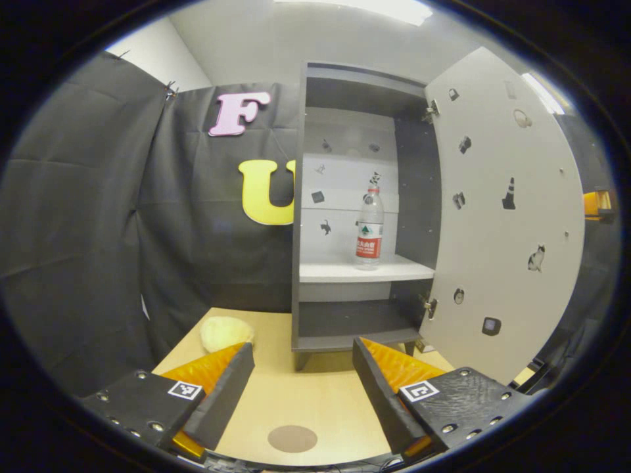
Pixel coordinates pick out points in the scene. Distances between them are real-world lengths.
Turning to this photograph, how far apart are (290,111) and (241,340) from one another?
1.154 meters

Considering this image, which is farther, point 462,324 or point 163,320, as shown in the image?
point 163,320

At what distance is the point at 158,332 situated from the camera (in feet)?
2.463

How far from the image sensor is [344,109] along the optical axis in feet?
2.222

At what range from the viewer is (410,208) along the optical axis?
2.132 ft

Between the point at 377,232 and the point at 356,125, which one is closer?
the point at 377,232

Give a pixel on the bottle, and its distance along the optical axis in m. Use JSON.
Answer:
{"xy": [369, 228], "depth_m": 0.511}

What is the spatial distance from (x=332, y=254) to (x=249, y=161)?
58.1cm

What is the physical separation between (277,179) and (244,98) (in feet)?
2.022

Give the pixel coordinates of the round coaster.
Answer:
(291, 438)

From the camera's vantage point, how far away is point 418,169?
58.2cm

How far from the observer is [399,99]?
50.1cm

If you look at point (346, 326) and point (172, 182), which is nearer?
point (346, 326)

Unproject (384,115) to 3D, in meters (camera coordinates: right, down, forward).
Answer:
(0.288, -0.562, 0.692)

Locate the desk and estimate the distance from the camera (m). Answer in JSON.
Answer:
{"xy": [305, 394], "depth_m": 0.392}

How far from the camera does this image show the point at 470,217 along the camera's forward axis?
358 mm

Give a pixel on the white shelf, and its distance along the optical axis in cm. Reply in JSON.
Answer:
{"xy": [364, 269], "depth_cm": 51.2}

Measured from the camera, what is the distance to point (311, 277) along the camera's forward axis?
45.3 centimetres

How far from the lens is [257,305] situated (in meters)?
0.886

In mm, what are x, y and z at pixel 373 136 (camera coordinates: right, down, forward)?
(229, -443, 713)

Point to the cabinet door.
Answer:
(502,217)

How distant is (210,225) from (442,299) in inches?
34.59
